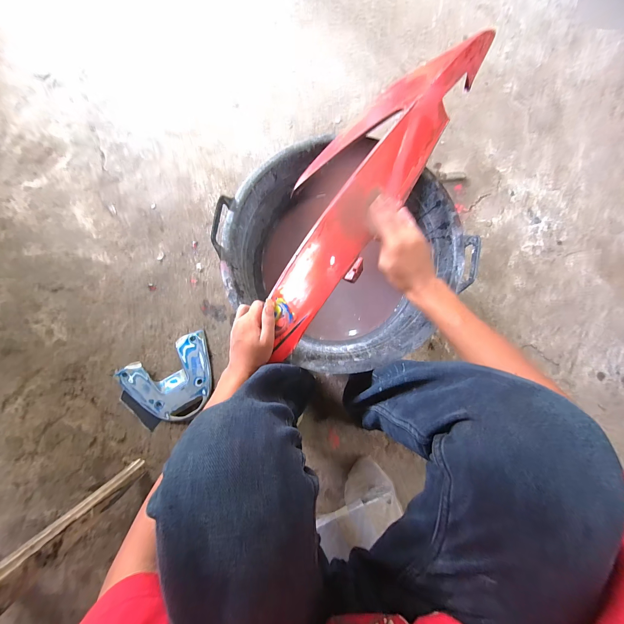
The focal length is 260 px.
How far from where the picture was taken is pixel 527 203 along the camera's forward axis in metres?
0.745

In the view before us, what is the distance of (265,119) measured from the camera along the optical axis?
75.8cm

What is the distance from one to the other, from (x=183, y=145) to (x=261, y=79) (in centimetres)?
30.7

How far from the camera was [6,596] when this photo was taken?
1.133 ft

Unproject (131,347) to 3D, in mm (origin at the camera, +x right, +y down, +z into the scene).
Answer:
(-439, 87, 643)

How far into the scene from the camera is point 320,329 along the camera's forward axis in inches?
23.90

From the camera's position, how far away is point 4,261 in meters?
0.683

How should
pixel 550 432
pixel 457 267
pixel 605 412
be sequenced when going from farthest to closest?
pixel 605 412
pixel 457 267
pixel 550 432

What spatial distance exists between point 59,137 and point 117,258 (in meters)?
0.411

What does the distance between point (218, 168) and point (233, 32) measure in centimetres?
47.5

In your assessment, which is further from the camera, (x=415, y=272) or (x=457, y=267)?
(x=457, y=267)

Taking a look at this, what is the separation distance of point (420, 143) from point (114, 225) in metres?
0.755

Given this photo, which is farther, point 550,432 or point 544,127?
point 544,127

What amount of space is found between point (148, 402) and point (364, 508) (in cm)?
51.2

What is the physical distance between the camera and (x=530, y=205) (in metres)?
0.744

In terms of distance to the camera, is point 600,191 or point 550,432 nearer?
point 550,432

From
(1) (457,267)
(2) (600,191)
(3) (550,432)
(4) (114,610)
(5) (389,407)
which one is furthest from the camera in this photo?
(2) (600,191)

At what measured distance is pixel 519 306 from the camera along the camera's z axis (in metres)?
0.694

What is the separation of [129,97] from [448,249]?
3.230 feet

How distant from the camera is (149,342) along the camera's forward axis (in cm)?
65.0

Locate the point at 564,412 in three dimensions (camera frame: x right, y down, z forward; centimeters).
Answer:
(16.7, 6.6, 17.5)

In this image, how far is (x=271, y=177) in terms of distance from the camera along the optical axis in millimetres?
539

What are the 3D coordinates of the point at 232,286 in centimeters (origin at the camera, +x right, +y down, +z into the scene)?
(-14.7, -4.6, 48.8)
